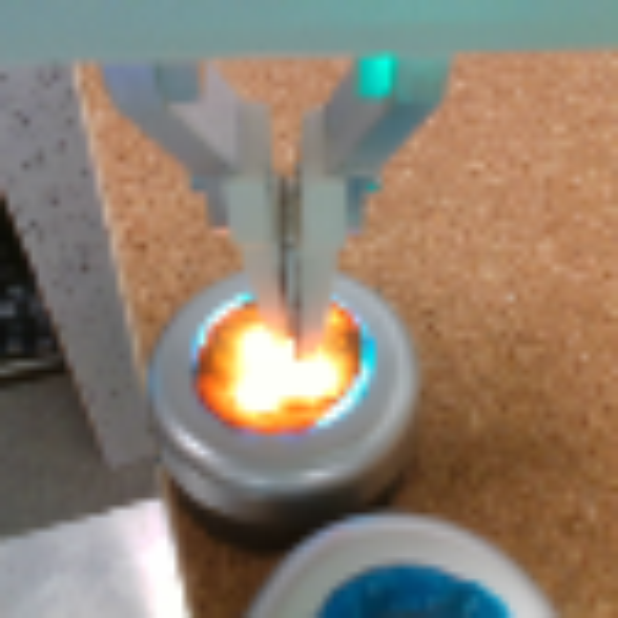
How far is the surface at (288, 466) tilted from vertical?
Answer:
63°
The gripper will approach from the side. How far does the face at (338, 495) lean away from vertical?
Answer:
17°
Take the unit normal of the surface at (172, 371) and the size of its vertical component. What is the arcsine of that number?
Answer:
72°
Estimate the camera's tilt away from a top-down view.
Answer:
38°
